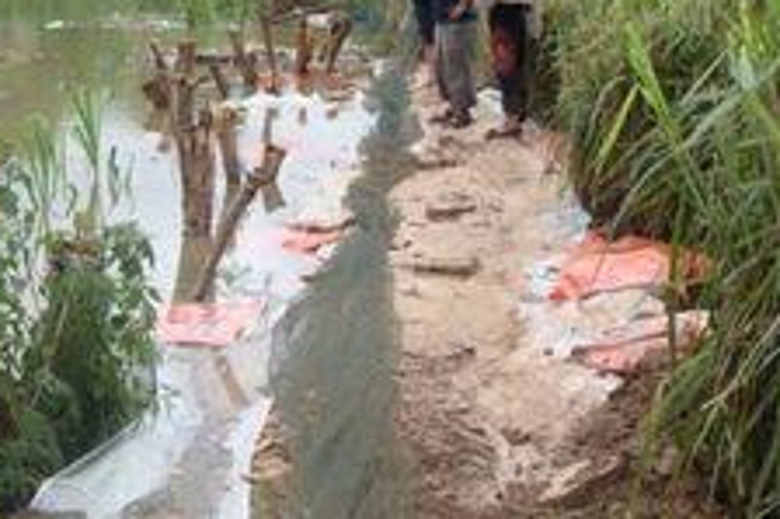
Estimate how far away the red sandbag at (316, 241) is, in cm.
630.9
